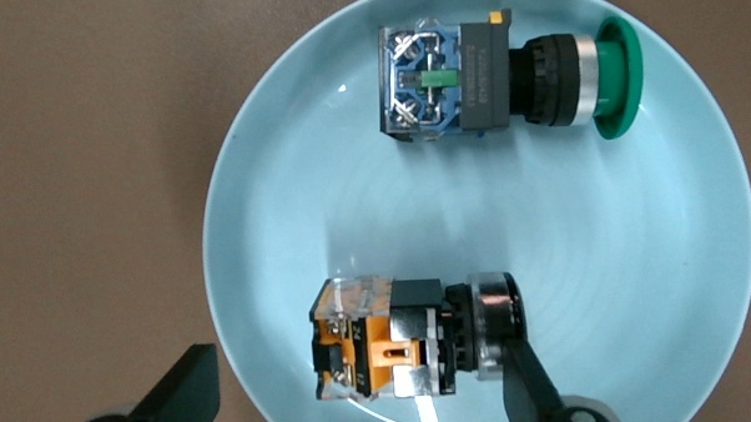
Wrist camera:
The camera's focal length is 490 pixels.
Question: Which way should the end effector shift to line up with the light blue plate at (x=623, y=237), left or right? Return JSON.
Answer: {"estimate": "right"}

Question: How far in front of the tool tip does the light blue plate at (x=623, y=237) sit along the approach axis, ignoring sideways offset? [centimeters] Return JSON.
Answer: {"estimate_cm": 1.6}

